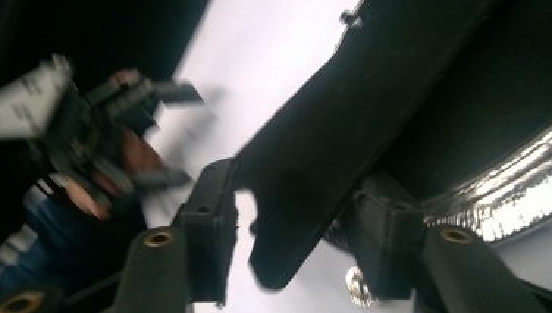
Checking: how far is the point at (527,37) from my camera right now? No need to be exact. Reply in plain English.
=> Relative to the camera, the point at (527,37) sits at a depth of 0.10 meters.
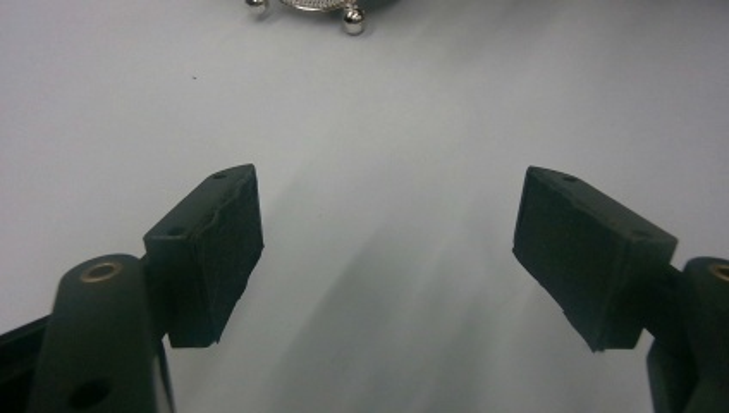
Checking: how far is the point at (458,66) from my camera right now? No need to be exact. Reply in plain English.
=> Relative to the camera, the point at (458,66) sits at a depth of 0.18 meters.
